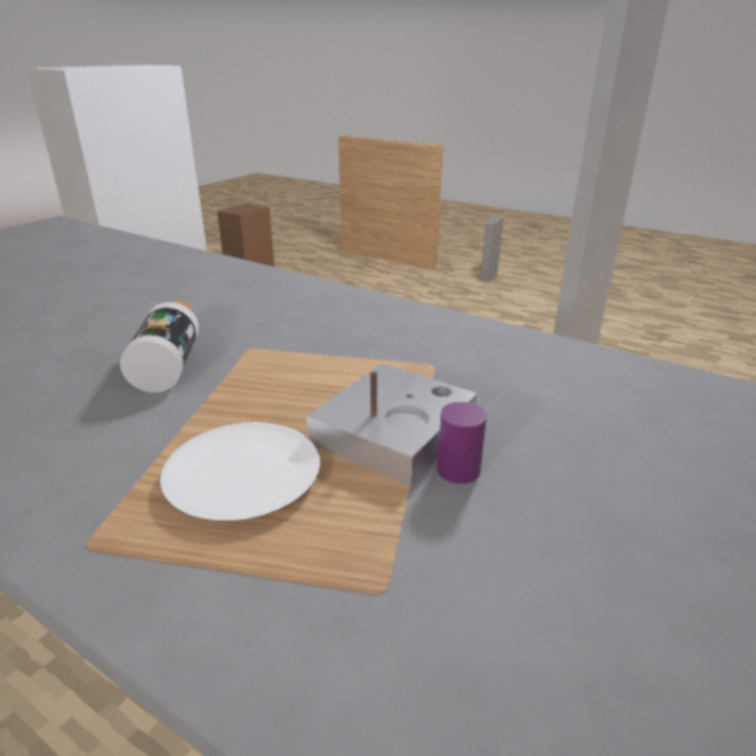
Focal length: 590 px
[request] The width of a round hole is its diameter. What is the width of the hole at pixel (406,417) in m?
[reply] About 0.045m
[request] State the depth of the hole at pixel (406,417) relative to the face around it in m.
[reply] About 0.006m
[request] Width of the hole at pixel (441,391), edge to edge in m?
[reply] About 0.023m
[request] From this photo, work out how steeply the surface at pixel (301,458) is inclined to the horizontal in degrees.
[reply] About 20°
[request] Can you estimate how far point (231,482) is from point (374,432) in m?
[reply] About 0.142m
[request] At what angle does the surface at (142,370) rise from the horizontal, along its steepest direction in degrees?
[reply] About 90°
